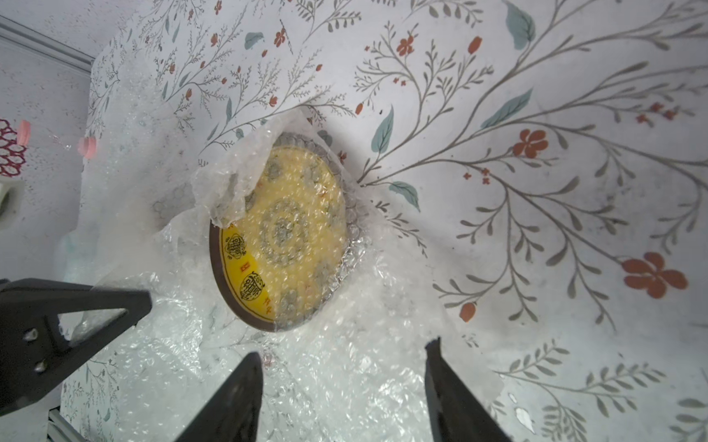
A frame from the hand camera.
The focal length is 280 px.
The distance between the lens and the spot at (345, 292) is 20.6 centimetres.
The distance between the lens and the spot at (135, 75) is 46.3 centimetres.
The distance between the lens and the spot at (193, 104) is 35.1 centimetres.
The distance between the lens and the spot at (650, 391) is 12.6 centimetres.
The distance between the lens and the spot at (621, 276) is 13.3 centimetres.
